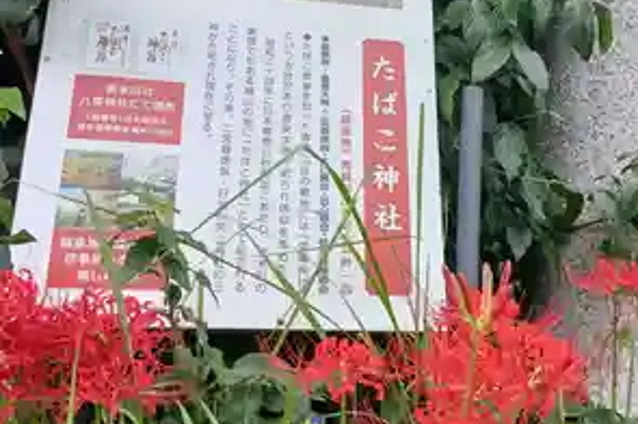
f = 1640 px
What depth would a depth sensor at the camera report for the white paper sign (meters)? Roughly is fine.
~3.1 m
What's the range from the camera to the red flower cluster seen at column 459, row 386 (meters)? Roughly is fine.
~1.9 m
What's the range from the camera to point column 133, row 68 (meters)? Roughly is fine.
~3.0 m
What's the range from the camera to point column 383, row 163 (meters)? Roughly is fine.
~3.1 m
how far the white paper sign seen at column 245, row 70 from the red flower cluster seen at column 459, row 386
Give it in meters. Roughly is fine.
~1.3 m
